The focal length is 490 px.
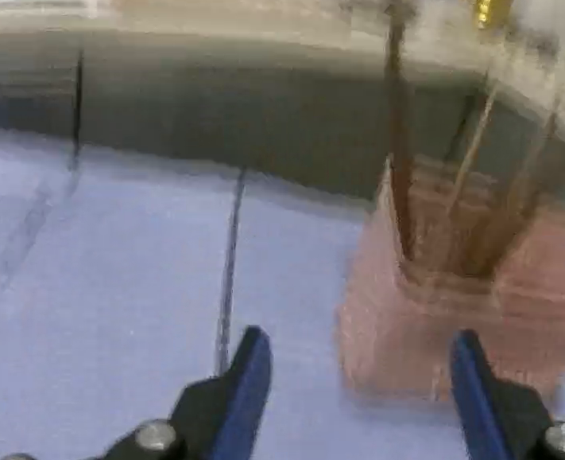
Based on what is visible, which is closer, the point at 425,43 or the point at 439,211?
the point at 439,211

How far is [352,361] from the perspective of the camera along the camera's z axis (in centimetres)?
29.2

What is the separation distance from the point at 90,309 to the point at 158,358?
0.188 feet

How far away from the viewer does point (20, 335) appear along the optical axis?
0.27 metres

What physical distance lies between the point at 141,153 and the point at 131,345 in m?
0.40

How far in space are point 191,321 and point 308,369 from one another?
83 millimetres

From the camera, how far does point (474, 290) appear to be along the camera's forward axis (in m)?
0.30

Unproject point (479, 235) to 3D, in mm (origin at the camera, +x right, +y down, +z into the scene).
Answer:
(128, 4, 303)

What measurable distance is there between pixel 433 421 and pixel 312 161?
0.56 metres

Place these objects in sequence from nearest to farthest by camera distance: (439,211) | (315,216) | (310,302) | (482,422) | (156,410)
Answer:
(482,422) → (156,410) → (439,211) → (310,302) → (315,216)

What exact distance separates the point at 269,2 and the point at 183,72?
0.21 meters

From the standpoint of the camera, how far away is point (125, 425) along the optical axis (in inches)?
9.62

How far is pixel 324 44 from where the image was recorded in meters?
0.67

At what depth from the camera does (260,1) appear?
27.61 inches

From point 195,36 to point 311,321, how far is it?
0.40m

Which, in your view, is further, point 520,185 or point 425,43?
point 425,43

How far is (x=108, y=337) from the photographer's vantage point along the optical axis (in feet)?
0.94

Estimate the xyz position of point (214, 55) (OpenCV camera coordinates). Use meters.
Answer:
(-0.093, -0.223, 0.604)

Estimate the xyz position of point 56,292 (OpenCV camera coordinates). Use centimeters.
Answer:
(-15.3, 4.1, 30.1)

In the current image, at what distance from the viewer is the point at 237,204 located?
1.464 ft

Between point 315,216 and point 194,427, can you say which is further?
point 315,216

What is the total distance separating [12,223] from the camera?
33.9 centimetres

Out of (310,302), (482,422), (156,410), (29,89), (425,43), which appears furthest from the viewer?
(425,43)
